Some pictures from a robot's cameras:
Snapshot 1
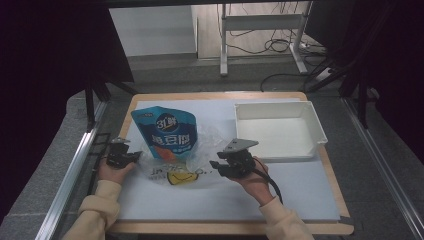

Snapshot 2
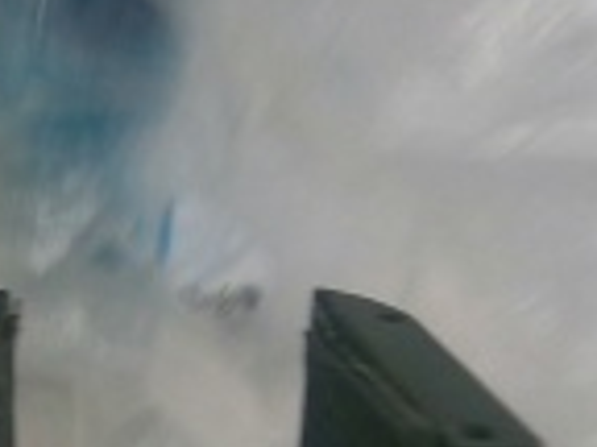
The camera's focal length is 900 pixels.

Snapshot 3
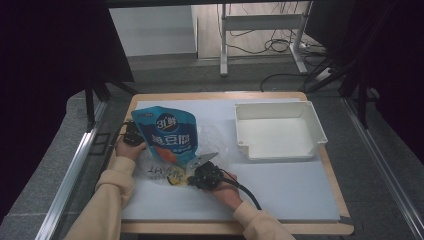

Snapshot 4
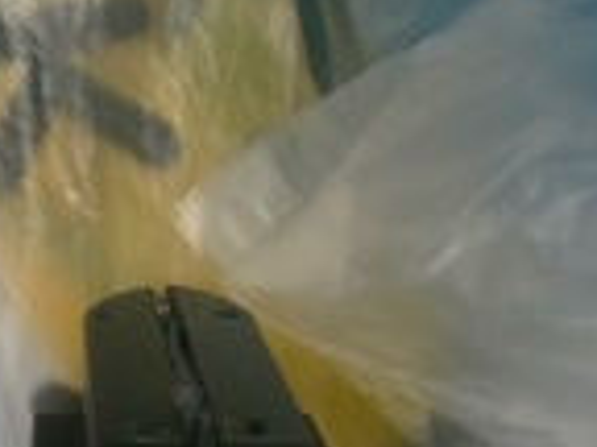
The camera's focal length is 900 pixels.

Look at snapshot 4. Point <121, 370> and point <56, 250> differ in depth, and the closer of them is point <121, 370>.
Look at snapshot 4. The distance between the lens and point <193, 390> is three inches.
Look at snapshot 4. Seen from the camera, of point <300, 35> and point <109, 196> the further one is point <300, 35>.
